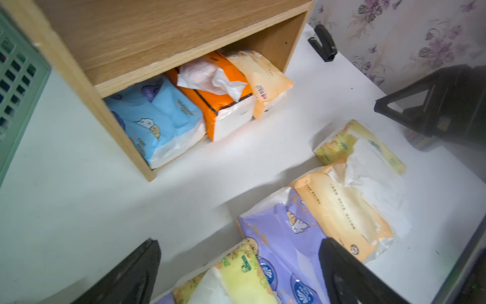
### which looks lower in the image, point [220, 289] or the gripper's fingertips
point [220, 289]

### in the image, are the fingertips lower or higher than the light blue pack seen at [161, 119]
lower

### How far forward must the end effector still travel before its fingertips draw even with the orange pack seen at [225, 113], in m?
0.179 metres

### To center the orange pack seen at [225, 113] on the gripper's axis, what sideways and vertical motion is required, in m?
0.021 metres to the left, then 0.021 metres up

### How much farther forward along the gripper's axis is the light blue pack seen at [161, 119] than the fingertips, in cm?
17.0 centimetres

